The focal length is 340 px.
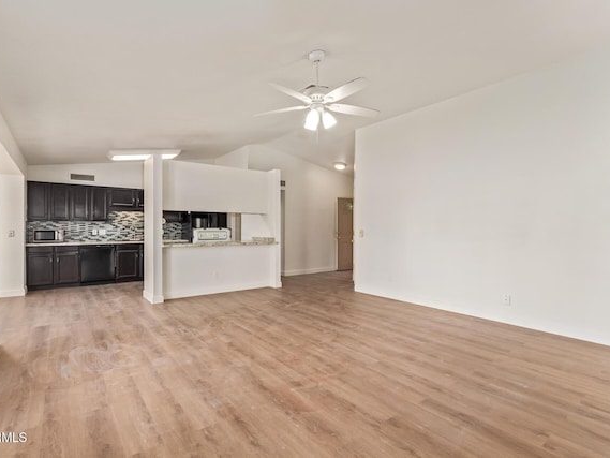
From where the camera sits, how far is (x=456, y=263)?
4974 millimetres

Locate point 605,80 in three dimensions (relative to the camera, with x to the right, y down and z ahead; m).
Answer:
(3.24, -1.60, 3.74)

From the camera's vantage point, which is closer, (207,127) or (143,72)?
(143,72)

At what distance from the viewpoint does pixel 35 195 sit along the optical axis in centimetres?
646

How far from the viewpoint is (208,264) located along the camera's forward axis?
20.0 ft

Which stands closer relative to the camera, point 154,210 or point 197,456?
point 197,456

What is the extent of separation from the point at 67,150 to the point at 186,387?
527 centimetres

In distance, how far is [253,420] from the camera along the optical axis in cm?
216

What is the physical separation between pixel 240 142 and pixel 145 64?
4.01 metres

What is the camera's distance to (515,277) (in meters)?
4.37

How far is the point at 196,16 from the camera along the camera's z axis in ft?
8.19

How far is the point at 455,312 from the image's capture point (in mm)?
4938

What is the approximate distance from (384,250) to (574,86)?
3.32 meters

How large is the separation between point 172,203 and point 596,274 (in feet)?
19.4

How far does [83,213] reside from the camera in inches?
273

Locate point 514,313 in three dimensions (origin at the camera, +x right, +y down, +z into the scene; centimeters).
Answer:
(267, 108, 438)

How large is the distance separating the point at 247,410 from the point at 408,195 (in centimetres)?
435

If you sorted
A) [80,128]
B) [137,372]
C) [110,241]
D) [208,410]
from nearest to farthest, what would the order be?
[208,410]
[137,372]
[80,128]
[110,241]

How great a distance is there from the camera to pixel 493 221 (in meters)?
4.59

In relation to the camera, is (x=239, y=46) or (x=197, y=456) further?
(x=239, y=46)

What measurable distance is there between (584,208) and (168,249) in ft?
18.9

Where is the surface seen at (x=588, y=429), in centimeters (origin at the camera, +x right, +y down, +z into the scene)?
(176, 125, 215)

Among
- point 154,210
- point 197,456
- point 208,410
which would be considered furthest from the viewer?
point 154,210
